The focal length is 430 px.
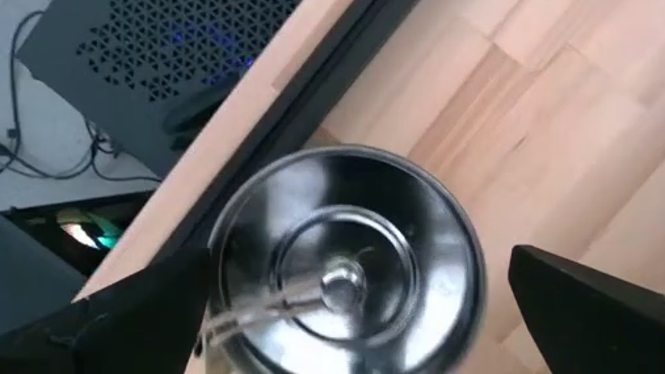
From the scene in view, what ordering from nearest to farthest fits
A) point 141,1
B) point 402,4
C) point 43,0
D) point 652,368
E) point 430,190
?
1. point 652,368
2. point 430,190
3. point 402,4
4. point 141,1
5. point 43,0

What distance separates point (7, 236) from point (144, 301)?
2.170ft

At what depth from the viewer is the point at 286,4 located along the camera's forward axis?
35.5 cm

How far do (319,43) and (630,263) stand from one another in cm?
17.2

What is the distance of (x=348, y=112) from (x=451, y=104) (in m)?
0.047

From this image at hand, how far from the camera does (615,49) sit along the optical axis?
18.9 cm

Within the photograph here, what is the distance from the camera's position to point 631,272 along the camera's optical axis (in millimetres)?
195

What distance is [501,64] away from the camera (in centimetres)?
19.2

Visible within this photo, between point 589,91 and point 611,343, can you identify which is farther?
point 589,91

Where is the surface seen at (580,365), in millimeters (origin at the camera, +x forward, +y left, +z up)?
(83, -49, -35)

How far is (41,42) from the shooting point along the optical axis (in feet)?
1.204

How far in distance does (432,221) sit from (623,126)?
13.6cm

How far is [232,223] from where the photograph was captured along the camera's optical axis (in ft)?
0.381

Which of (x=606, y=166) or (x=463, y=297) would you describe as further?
(x=606, y=166)

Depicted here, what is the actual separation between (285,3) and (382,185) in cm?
29.2

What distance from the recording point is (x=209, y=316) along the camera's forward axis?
11.5cm

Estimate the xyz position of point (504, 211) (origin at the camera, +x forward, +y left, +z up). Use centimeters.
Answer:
(19.6, -7.9, -1.2)

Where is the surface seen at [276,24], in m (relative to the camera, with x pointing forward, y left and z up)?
(0.356, 0.047, 0.136)

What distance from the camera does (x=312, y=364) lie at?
4.69 inches

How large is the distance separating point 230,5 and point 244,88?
200 mm

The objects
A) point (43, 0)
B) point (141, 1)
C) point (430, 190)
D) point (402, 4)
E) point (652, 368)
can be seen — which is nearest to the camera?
point (652, 368)

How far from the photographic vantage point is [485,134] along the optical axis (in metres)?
0.194

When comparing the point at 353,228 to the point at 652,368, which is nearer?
the point at 652,368
